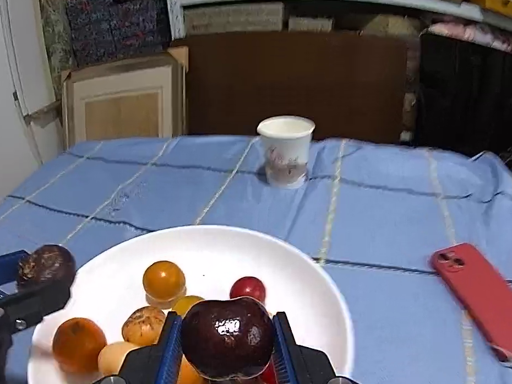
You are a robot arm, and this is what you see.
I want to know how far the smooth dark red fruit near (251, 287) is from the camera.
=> 28 centimetres
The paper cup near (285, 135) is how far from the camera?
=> 40 centimetres
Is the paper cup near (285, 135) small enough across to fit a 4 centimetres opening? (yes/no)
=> no
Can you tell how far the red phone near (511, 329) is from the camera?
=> 23 centimetres
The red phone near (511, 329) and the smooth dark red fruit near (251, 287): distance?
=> 26 centimetres
